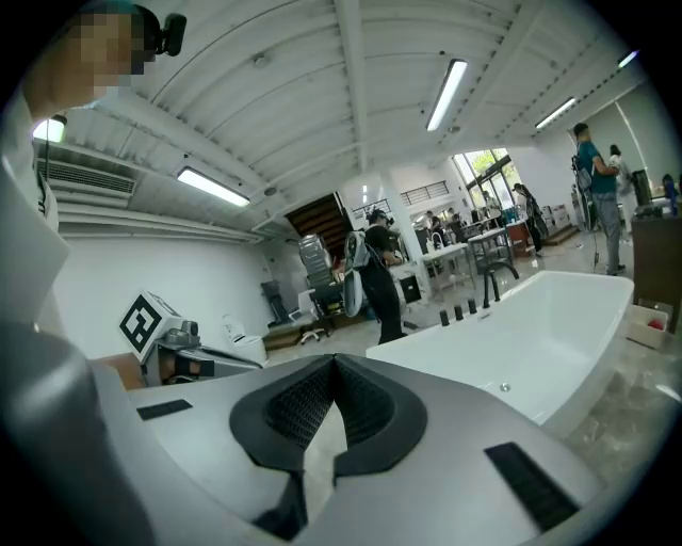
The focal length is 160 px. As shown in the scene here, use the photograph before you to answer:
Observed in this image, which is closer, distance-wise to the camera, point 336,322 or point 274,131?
point 274,131

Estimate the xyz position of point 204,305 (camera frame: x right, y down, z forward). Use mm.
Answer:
(-2278, 549, 2305)

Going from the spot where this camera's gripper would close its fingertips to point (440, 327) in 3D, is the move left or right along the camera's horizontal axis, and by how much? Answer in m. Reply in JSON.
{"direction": "right", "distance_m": 0.637}

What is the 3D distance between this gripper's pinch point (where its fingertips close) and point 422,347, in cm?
88.9

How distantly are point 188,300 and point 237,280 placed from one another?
4.114 ft

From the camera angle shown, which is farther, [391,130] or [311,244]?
[311,244]

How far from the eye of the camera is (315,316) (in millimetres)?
2873

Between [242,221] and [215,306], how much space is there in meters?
2.00

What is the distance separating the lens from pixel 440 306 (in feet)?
7.41

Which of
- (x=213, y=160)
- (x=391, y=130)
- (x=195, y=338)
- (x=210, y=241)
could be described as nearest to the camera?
(x=195, y=338)

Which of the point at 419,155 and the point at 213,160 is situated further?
the point at 419,155

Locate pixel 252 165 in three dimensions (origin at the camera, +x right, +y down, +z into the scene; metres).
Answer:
(-1.227, -1.573, 1.942)

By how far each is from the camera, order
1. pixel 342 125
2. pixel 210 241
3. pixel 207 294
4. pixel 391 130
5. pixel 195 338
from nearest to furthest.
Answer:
pixel 195 338, pixel 342 125, pixel 391 130, pixel 207 294, pixel 210 241

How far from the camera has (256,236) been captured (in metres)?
3.72

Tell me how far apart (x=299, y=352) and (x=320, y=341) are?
0.41 metres

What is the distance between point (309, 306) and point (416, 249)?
224.5 cm

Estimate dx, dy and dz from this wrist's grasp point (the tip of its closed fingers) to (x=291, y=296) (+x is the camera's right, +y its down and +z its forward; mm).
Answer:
(-1293, 623, 4456)

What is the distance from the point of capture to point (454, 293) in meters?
2.45

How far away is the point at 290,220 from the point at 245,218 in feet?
3.43

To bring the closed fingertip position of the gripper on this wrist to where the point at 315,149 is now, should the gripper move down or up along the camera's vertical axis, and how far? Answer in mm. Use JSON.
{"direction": "up", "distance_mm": 1953}

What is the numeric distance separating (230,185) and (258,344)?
2.72 meters

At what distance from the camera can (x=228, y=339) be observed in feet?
8.03

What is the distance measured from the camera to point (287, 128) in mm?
1552

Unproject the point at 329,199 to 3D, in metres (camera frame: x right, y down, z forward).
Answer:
(-0.152, -1.714, 3.558)

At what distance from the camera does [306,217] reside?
3732mm

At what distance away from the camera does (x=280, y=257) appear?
14.988 ft

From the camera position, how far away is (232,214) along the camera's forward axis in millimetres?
2962
